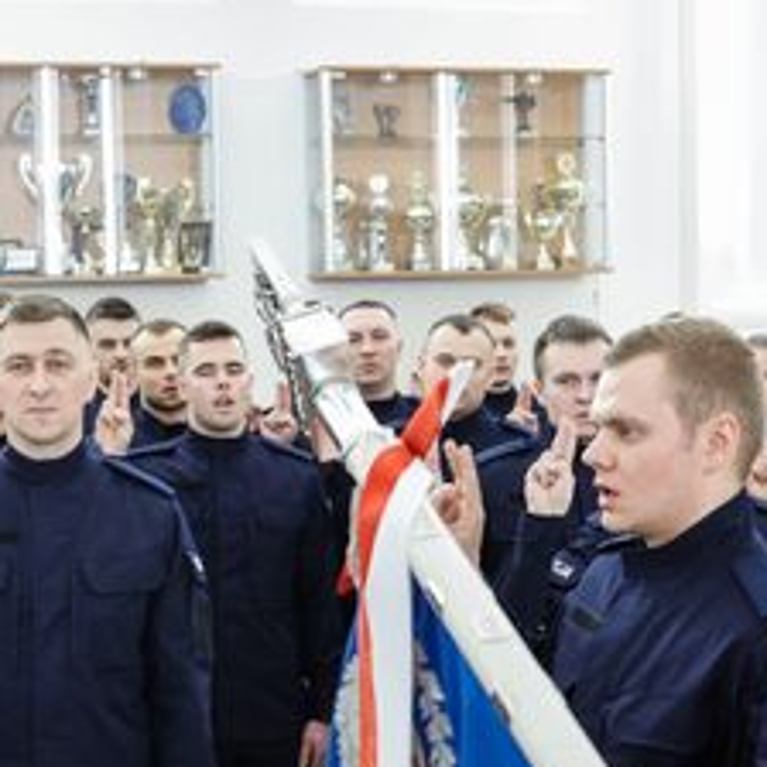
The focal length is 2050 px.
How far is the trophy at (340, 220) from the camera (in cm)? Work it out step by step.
Edge pixels: (340, 179), (337, 272)
Physical size ≈ 34.3 cm
Apparent size = √((340 − 337)² + (272 − 179)²) = 93 px
Depth = focal length × physical size ÷ apparent size = 2050 × 34.3 ÷ 93 = 756.1 cm
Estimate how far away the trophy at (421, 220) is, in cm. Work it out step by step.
Edge pixels: (421, 180), (421, 272)
Physical size ≈ 34.8 cm
Apparent size = 272 − 180 = 92 px
Depth = focal length × physical size ÷ apparent size = 2050 × 34.8 ÷ 92 = 775.4 cm
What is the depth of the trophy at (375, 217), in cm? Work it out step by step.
Edge pixels: (378, 173), (377, 273)
Physical size ≈ 37.4 cm
Apparent size = √((378 − 377)² + (273 − 173)²) = 100 px
Depth = focal length × physical size ÷ apparent size = 2050 × 37.4 ÷ 100 = 766.7 cm
